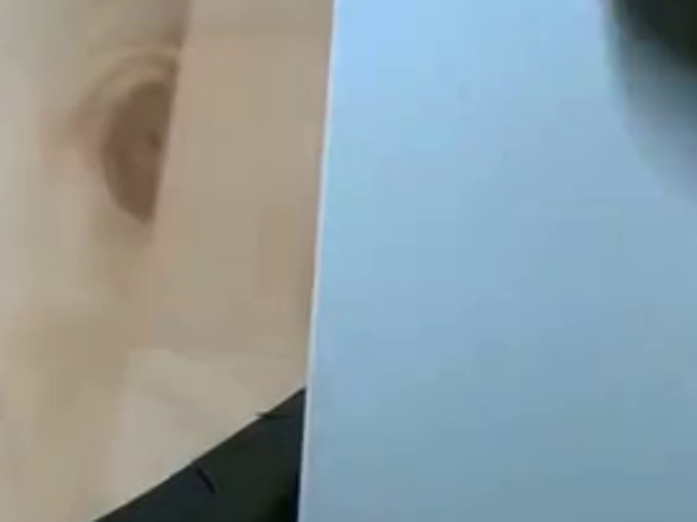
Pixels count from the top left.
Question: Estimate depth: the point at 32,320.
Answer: Somewhere near 13.7 cm.

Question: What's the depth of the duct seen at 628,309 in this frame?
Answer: Depth: 6.4 cm.

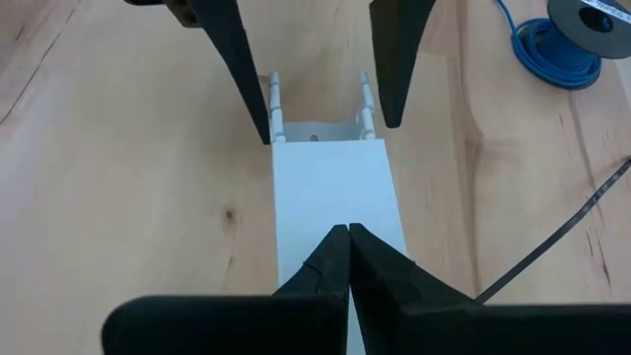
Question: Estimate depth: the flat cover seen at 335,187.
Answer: Somewhere near 12.0 cm.

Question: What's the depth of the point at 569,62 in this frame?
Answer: Depth: 23.1 cm.

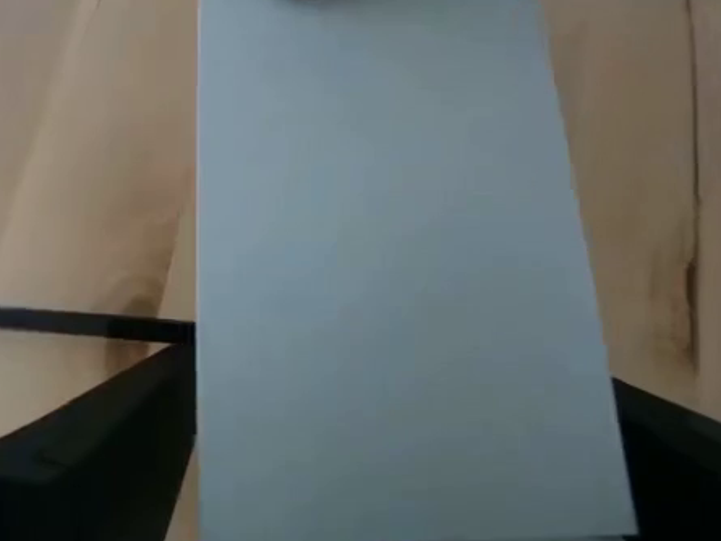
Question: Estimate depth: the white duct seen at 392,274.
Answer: Somewhere near 7.4 cm.

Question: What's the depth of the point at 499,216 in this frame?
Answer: Depth: 7.6 cm.

